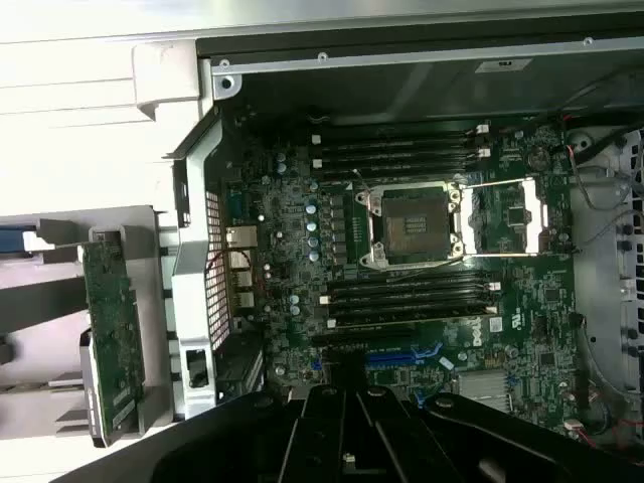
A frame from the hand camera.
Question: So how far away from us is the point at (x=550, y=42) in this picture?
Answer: 20 centimeters.

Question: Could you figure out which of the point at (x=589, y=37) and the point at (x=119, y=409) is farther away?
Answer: The point at (x=119, y=409).

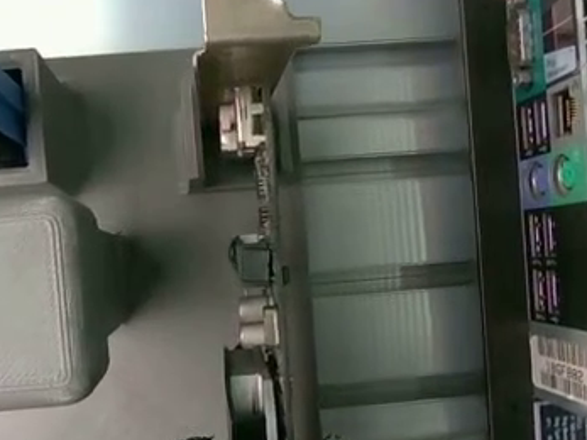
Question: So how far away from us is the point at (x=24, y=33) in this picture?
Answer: 23 centimeters.

